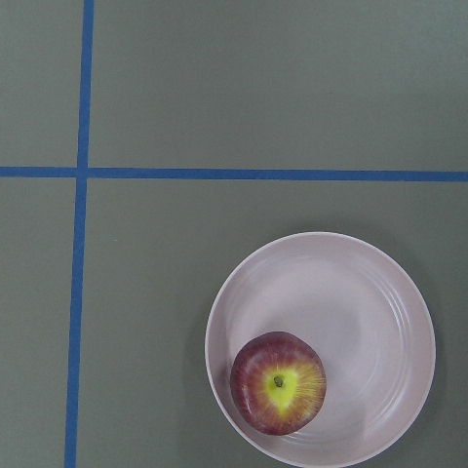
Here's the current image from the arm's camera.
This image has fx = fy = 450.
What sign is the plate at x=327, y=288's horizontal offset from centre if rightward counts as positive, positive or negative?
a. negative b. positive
b
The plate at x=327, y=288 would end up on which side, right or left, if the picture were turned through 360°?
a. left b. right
b
